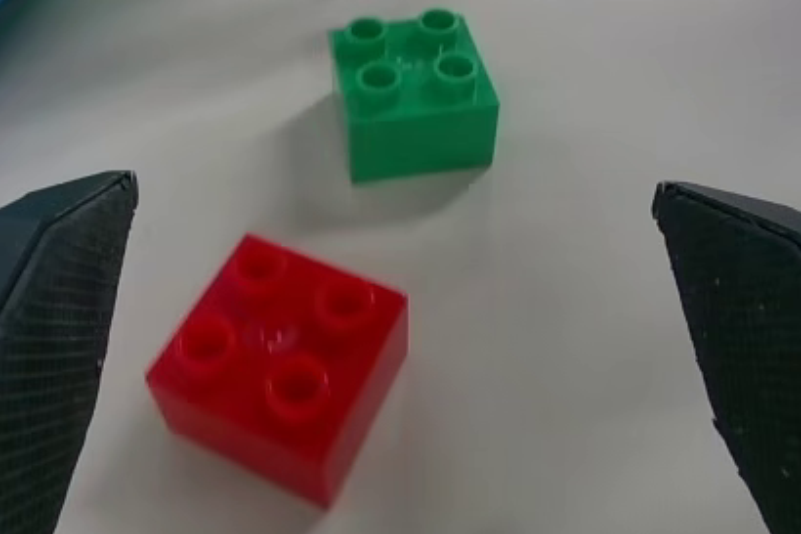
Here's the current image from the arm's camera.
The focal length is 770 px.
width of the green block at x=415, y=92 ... 3.3 centimeters
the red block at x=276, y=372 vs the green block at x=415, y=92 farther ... The green block
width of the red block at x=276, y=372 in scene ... 3.5 centimeters
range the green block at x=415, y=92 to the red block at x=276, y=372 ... 7.4 centimeters
